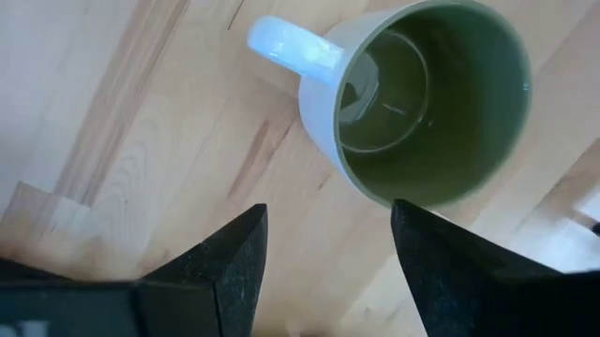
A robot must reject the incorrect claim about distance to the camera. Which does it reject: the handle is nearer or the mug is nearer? the mug is nearer
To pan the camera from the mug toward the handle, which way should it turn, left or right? left
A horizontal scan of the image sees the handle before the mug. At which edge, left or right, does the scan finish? right
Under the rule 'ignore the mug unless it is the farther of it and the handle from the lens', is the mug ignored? no
